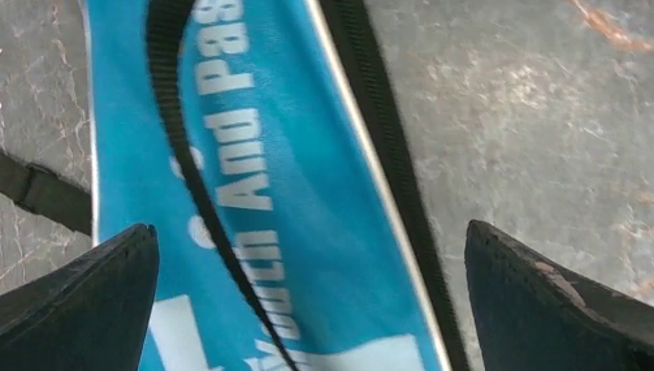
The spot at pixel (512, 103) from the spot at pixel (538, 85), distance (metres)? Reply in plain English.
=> Close to 0.014 m.
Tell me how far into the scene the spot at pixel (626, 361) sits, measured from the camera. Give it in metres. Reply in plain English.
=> Estimated at 0.073 m.
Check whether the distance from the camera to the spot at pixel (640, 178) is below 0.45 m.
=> yes
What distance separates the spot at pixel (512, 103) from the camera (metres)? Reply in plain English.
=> 0.253 m or so.
